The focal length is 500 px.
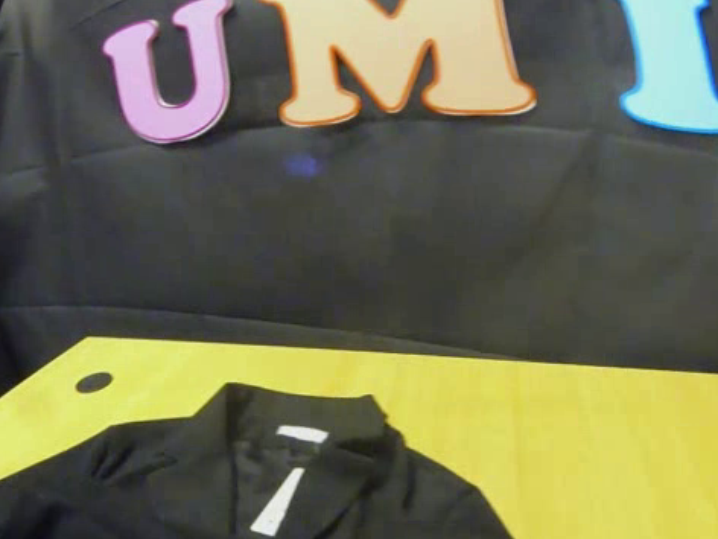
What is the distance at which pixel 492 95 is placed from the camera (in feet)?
2.068

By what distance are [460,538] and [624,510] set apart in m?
0.155

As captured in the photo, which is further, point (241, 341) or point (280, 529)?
point (241, 341)

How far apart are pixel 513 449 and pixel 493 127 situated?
1.520 feet

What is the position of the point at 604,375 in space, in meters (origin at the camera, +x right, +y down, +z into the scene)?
(0.303, 0.126, 0.553)

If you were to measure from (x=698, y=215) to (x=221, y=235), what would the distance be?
71.7 cm

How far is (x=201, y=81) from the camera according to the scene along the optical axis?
76.4 centimetres

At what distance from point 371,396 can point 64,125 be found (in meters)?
0.872

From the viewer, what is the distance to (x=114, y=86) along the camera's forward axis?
81.7 cm

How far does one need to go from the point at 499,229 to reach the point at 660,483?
16.53 inches

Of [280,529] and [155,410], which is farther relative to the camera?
[155,410]

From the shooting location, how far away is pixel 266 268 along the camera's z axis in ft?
2.638

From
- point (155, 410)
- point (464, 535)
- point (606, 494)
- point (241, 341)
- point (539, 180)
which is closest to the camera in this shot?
point (464, 535)

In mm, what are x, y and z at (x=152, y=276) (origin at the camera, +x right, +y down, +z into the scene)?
(-377, -3, 883)

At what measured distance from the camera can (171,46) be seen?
0.767 meters

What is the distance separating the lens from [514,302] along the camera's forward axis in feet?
2.232

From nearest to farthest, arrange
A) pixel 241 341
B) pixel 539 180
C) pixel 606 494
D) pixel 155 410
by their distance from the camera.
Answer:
1. pixel 606 494
2. pixel 155 410
3. pixel 539 180
4. pixel 241 341

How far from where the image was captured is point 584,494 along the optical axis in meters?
0.348

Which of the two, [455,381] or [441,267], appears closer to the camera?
[455,381]

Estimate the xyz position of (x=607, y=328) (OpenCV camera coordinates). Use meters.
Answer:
(0.344, 0.070, 0.635)

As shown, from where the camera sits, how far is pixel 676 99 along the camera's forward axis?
53.9cm

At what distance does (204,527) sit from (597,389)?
0.450 meters

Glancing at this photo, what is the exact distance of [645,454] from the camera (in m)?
0.392
